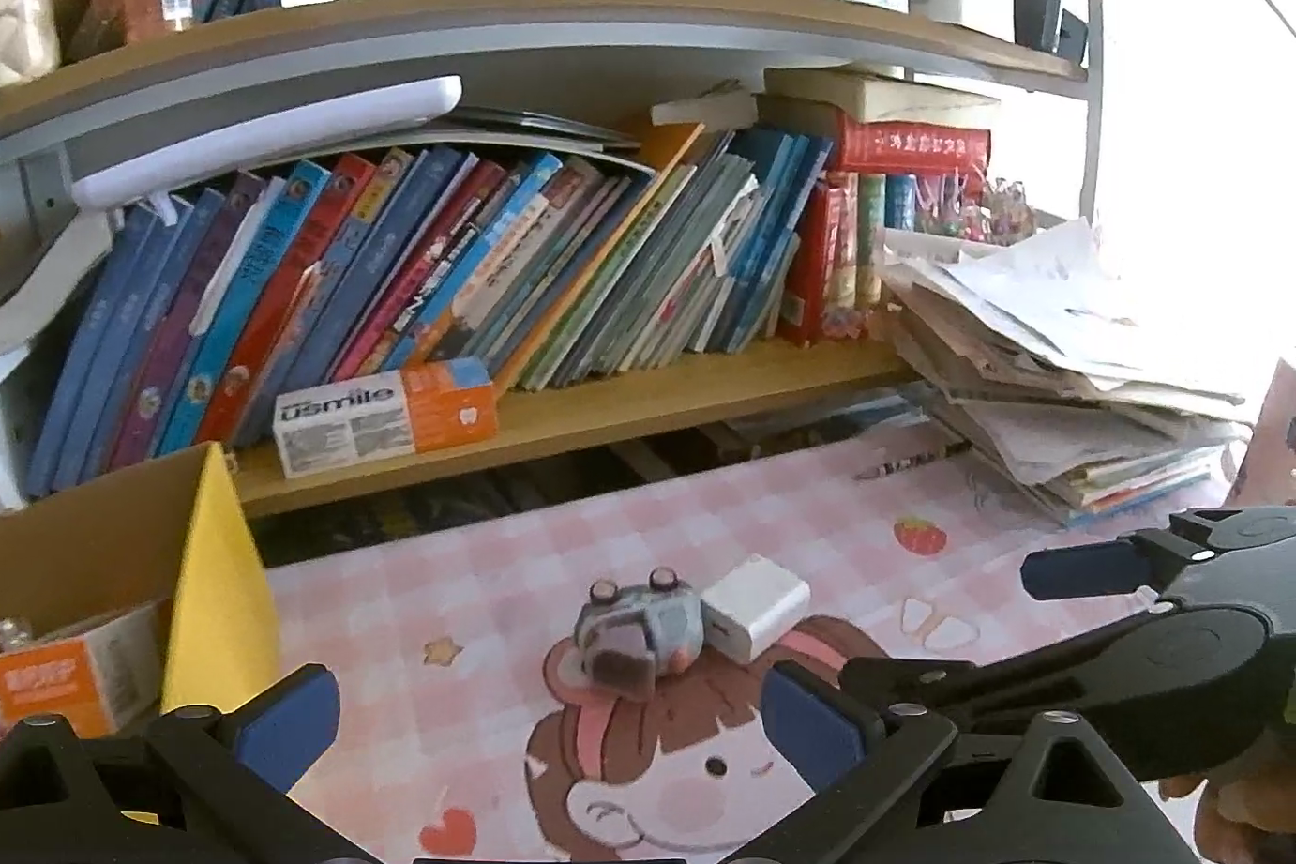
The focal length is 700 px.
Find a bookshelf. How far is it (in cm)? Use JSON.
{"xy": [703, 389], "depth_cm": 51.5}
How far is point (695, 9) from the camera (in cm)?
35.2
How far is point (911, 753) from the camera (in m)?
0.08
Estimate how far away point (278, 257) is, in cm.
41.5
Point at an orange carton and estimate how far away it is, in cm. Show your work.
Pixel: (417, 410)
Opposite edges: (274, 438), (493, 394)
Apparent span = sqrt((493 - 274)^2 + (438 - 394)^2) = 223 px
Actual span ≈ 14.5 cm
Depth = focal length * actual span / apparent span = 700 * 14.5 / 223 = 45.5 cm
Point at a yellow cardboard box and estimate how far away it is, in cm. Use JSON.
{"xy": [157, 528], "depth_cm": 32.9}
